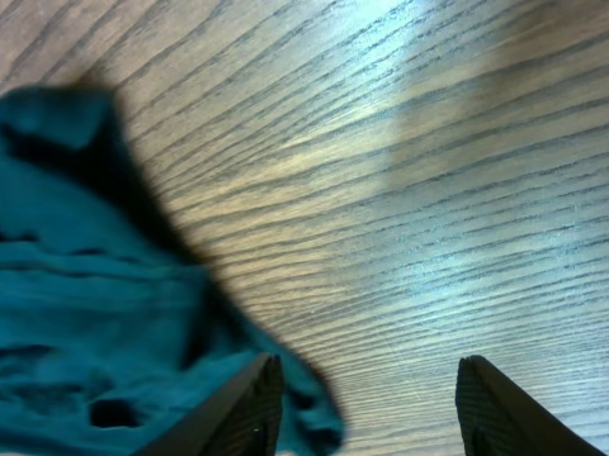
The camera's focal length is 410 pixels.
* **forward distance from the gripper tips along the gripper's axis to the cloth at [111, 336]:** 9.2 centimetres
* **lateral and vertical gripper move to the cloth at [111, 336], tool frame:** left 13.1 centimetres, down 6.6 centimetres
